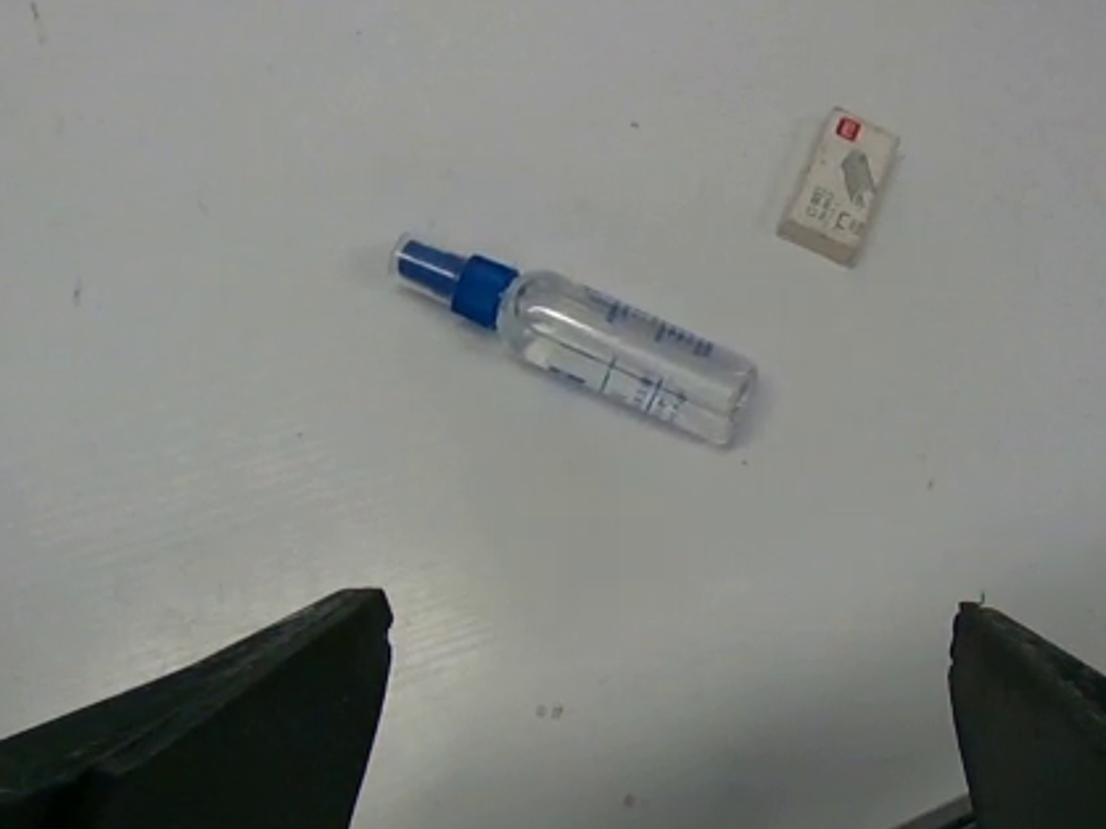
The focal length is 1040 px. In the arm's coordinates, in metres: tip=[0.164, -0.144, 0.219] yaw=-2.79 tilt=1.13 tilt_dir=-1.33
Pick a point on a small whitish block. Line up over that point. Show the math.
Small whitish block: at (848, 167)
Spot straight below the gripper: (548, 693)
Error right in the picture ≈ 0.102 m
Error up in the picture ≈ 0.198 m
Picture right, in the arm's axes = (cos(yaw), sin(yaw)) = (cos(-2.79), sin(-2.79)) = (-0.939, -0.344)
Picture up, in the arm's axes = (-sin(yaw), cos(yaw)) = (0.344, -0.939)
Move = error right × picture right + error up × picture up = 0.102 × (-0.939, -0.344) + 0.198 × (0.344, -0.939) = (-0.028, -0.221) m
Goal = tip + move = (0.164, -0.144) + (-0.028, -0.221) = (0.136, -0.365) m
Length of the move = √((-0.028)² + (-0.221)²) = 0.223 m
Already lined up (within 0.02 m)? 0.223 ≥ 0.02, so no
